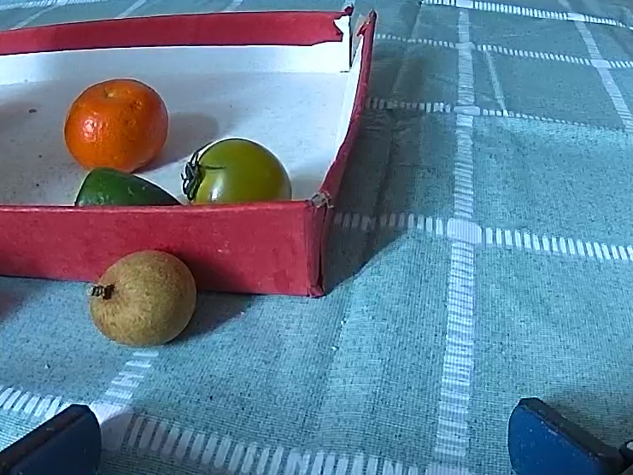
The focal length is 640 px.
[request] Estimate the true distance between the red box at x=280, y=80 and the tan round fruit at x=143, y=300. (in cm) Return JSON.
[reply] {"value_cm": 19.3}
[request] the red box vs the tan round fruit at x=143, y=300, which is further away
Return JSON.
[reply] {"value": "red box"}
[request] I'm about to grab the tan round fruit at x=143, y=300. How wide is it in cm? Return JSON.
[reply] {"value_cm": 3.0}
